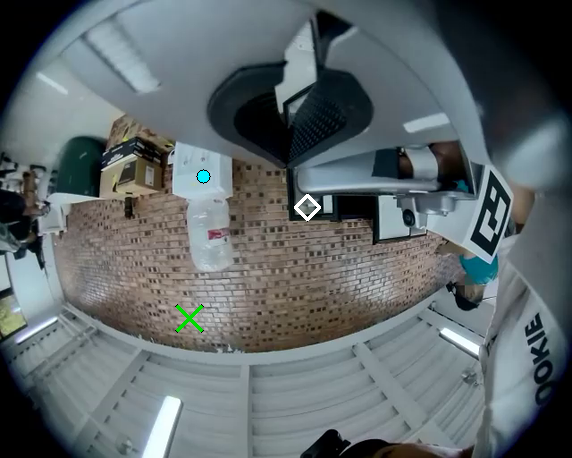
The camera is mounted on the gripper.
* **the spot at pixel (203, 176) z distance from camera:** 0.624 m
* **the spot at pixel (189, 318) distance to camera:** 1.064 m
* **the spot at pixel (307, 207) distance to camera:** 0.905 m
